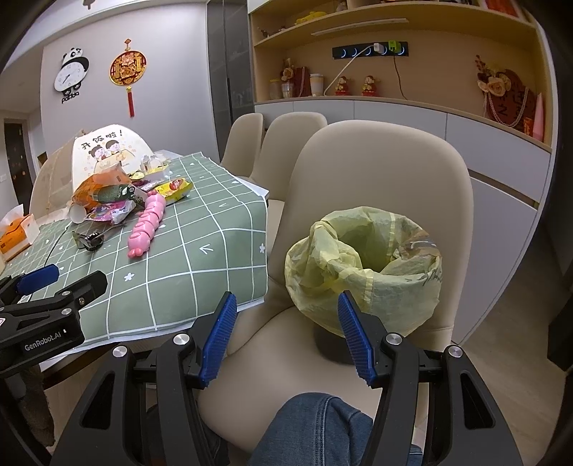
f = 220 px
* **Euclidean the surface at 268,96–the surface at 288,374 (m):** 1.62
* **the surface at 347,251 depth (from camera) (m):** 0.34
* **depth at the surface at 150,267 (m):** 0.21
* **true distance the surface at 140,179 to the surface at 347,251 (m):** 0.47
* **the surface at 333,82 depth (m):** 1.08
* **the surface at 268,96 vs the surface at 140,179 closest:** surface at 140,179
* **the surface at 288,374 observed depth (m):** 0.41
